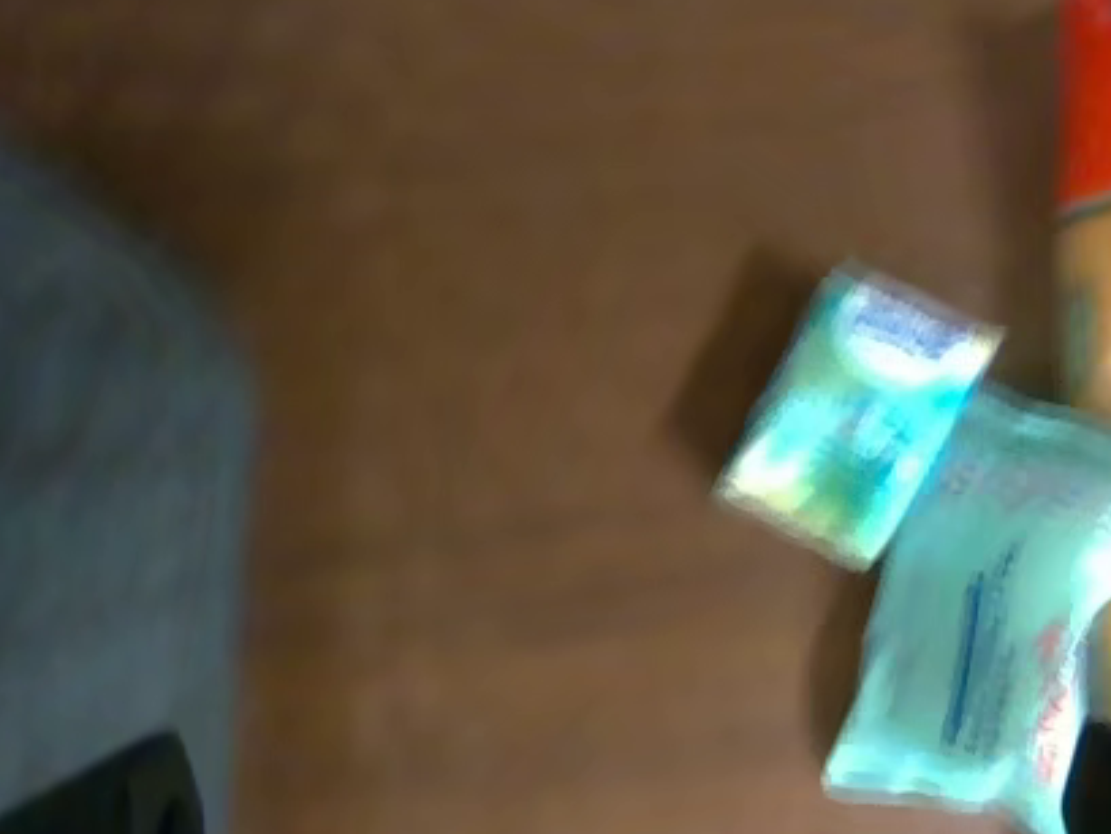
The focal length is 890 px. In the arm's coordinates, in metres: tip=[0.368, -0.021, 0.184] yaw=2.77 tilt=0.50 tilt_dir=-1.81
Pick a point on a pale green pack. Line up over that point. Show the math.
Pale green pack: at (1055, 506)
Spot straight below the gripper: (679, 589)
Gap right in the image ≈ 0.105 m
Gap up in the image ≈ 0.028 m
Image right, in the arm's axes = (cos(yaw), sin(yaw)) = (cos(2.77), sin(2.77)) = (-0.932, 0.363)
Image up, in the arm's axes = (-sin(yaw), cos(yaw)) = (-0.363, -0.932)
Move = gap right × image right + gap up × image up = 0.105 × (-0.932, 0.363) + 0.028 × (-0.363, -0.932) = (-0.108, 0.012) m
Target = tip + move = (0.368, -0.021) + (-0.108, 0.012) = (0.260, -0.009) m
Distance to move = √((-0.108)² + 0.012²) = 0.109 m
Lined up to begin with (within 0.02 m)? 0.109 ≥ 0.02, so no
